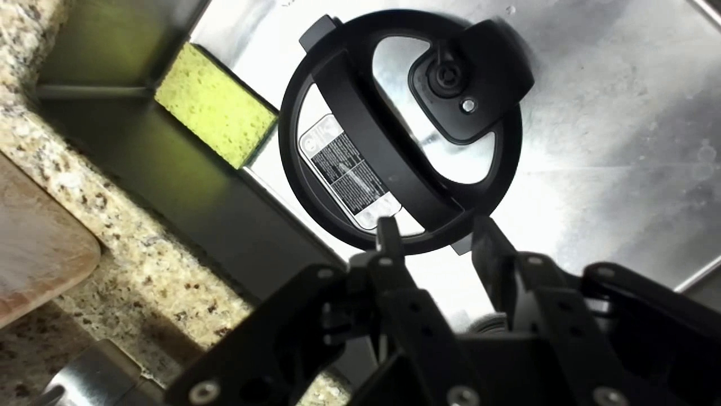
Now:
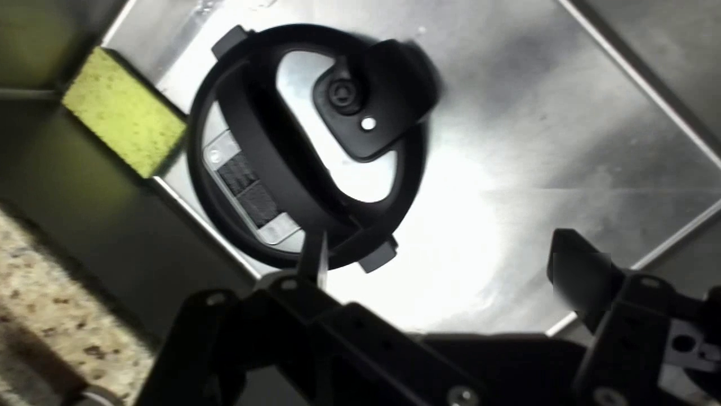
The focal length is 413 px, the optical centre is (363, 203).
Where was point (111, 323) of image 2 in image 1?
[240, 306]
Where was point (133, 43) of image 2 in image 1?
[219, 37]
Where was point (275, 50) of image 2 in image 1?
[371, 37]
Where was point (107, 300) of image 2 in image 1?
[233, 285]
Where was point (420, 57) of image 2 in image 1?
[513, 37]
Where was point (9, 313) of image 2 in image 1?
[142, 299]
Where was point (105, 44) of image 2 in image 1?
[192, 39]
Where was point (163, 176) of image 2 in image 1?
[251, 166]
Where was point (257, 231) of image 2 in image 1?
[353, 217]
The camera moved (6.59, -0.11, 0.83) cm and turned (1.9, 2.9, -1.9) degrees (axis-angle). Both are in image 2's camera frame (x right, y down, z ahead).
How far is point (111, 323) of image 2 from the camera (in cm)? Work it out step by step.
In image 1: (240, 306)
Lens distortion: small
Without the rotation = (240, 306) rotated by (-1.9, -2.9, 1.9) degrees = (212, 318)
Disparity in x = 212 - 111 = 101 px
Pixels from centre = 212 - 363 = -151 px
Depth = (focal length * move right - pixels from centre * move ahead) / disparity = (413 * 6.59 - (-151) * 0.83) / 101 = (2721.67 - (-125.33)) / 101 = 2847 / 101 = 28.2 cm
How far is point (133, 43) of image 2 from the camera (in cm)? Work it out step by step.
In image 1: (219, 37)
Lens distortion: small
Without the rotation = (219, 37) rotated by (-1.9, -2.9, 1.9) degrees = (203, 45)
Disparity in x = 203 - 133 = 70 px
Pixels from centre = 203 - 363 = -160 px
Depth = (focal length * move right - pixels from centre * move ahead) / disparity = (413 * 6.59 - (-160) * 0.83) / 70 = (2721.67 - (-132.8)) / 70 = 2854.47 / 70 = 40.8 cm
